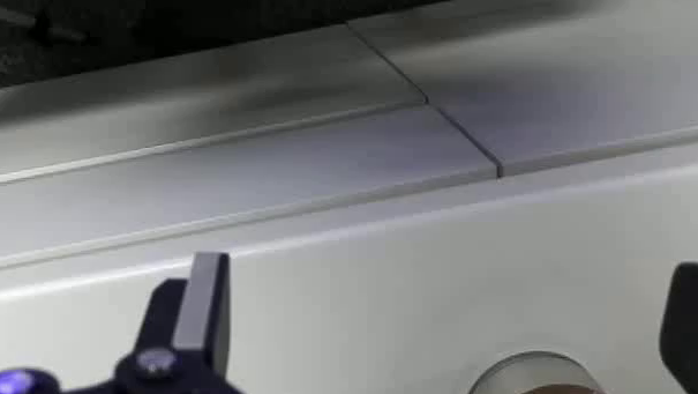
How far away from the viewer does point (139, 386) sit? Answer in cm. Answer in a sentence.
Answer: Point (139, 386) appears at a camera distance of 11.1 cm.
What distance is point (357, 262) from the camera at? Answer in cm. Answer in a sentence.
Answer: Measured from the camera, point (357, 262) is 38.9 cm away.
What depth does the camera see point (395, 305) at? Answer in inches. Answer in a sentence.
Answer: Point (395, 305) sits 15.7 in from the camera.
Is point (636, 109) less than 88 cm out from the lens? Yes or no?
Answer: Yes
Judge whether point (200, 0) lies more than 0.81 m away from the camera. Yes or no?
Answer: Yes
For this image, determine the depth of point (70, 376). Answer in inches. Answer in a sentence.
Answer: The estimated depth of point (70, 376) from the camera is 15.2 in.
